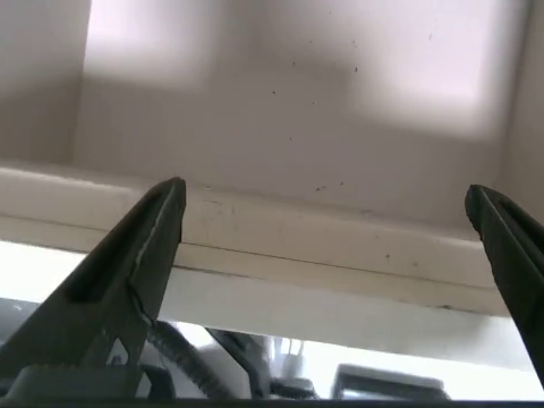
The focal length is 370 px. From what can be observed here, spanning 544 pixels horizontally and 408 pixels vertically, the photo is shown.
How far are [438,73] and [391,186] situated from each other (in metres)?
0.087

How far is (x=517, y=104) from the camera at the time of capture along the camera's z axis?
0.813 ft

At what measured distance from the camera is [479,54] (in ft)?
0.821

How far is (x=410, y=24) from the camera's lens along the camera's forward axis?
0.823 feet

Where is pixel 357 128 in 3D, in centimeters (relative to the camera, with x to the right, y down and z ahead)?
(6.1, -5.4, 26.1)

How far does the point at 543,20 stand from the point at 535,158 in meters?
0.094

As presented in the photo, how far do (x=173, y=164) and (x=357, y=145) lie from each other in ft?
0.431

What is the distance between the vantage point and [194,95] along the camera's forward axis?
0.264 m

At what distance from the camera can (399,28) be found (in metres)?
0.252

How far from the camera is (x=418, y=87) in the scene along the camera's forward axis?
256 mm

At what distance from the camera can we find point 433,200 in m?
0.261

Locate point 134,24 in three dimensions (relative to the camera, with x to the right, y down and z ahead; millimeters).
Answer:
(-93, -123, 260)

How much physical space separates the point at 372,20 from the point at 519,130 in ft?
0.417

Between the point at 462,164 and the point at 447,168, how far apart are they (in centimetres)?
1.2

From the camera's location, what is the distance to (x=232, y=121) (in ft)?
0.869

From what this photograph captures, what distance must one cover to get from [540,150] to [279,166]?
169 millimetres

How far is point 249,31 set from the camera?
25.7cm

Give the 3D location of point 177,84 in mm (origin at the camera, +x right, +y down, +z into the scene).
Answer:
(-65, -83, 264)
